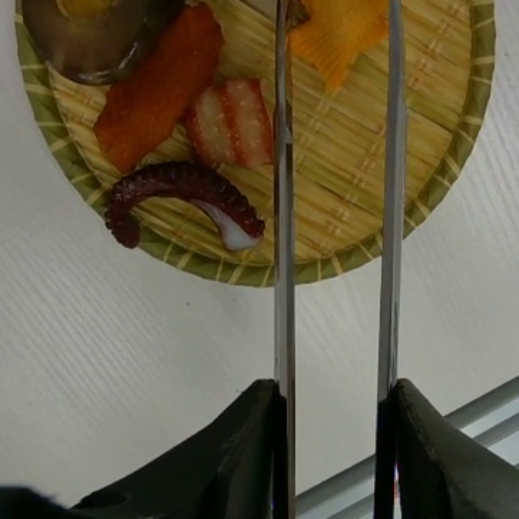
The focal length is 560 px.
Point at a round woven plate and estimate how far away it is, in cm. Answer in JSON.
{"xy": [465, 105], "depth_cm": 22.7}
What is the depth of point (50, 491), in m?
0.286
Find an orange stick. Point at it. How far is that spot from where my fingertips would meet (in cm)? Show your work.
Where the fingertips would meet: at (332, 392), depth ≈ 14.9 cm
Orange stick: at (156, 92), depth ≈ 20.0 cm
Forward = object depth − fingertip depth = 20.0 − 14.9 = 5.1 cm
Right of the fingertips ≈ -6.2 cm
Down from the fingertips ≈ -10.1 cm
Distance = √(forward² + right² + down²) = √(5.1² + (-6.2)² + (-10.1)²) = 12.9 cm
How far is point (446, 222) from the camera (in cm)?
26.2
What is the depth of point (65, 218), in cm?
24.2
